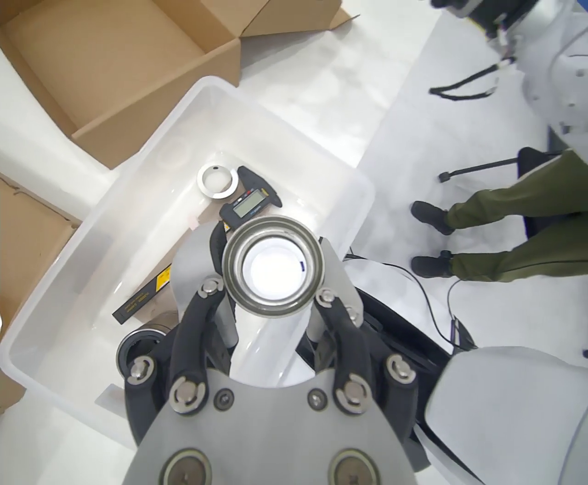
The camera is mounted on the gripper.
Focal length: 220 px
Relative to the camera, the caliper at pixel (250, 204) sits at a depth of 27.1 cm.
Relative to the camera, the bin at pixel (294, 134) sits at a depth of 20.8 cm.
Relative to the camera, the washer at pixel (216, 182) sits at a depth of 27.9 cm.
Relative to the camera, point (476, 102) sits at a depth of 143.2 cm.
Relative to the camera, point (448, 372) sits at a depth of 35.2 cm.
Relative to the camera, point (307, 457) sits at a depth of 4.8 cm.
